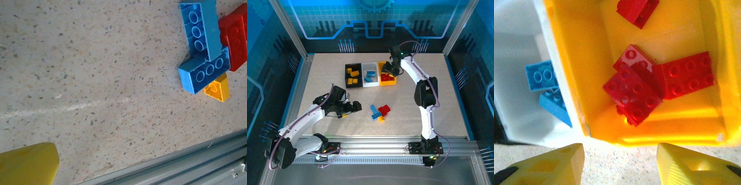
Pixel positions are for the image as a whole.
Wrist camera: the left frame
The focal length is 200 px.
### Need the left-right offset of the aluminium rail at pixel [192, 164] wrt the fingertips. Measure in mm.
Right by 61 millimeters

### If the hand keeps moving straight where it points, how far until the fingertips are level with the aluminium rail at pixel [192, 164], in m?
0.154 meters

